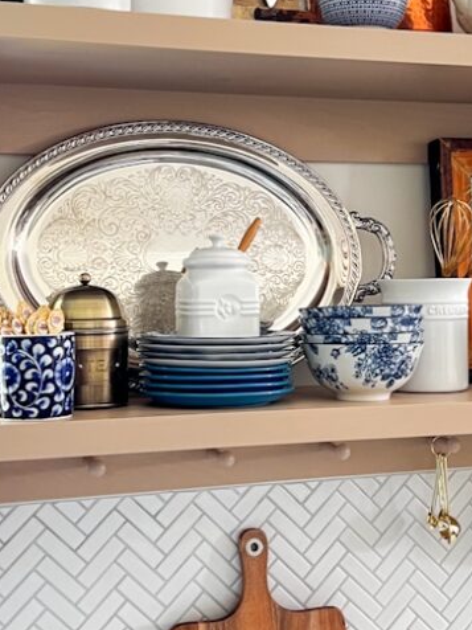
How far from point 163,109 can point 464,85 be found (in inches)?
13.7

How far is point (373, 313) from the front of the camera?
47.9 inches

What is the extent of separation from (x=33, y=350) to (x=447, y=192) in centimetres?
58

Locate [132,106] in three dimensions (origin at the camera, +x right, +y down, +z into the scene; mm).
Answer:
(-118, -238, 1357)

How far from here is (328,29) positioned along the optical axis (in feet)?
3.86

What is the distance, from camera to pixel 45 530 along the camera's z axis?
53.5 inches

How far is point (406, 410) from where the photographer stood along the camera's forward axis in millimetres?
1194

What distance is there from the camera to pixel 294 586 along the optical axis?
144cm

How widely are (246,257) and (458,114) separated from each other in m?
0.41

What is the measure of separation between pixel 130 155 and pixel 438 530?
582mm

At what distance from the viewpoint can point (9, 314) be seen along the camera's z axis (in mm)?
1144

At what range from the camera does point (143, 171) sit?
1.34 m

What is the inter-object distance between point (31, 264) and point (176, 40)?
1.03 ft

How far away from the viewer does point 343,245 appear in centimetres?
139

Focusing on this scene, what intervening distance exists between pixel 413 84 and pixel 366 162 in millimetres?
140

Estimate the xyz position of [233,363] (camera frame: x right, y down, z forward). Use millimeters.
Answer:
(-2, 47, 1182)

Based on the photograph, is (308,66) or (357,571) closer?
(308,66)

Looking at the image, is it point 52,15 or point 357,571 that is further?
point 357,571

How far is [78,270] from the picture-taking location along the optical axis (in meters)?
1.32

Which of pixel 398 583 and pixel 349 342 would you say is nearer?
pixel 349 342

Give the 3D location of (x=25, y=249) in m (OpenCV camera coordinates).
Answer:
(-0.23, -0.07, 1.29)
